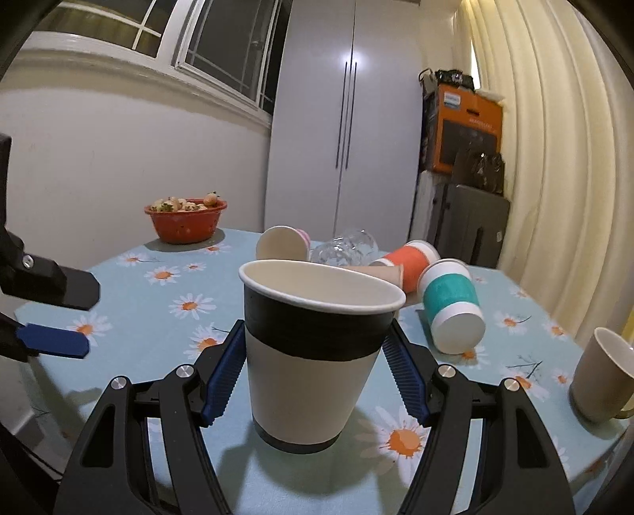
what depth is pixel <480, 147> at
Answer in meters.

1.035

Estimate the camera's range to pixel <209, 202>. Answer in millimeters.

503

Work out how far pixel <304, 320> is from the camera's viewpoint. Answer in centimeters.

7.6

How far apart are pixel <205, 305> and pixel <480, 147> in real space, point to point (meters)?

1.512

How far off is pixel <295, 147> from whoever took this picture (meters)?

1.525

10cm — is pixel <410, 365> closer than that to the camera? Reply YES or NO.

YES

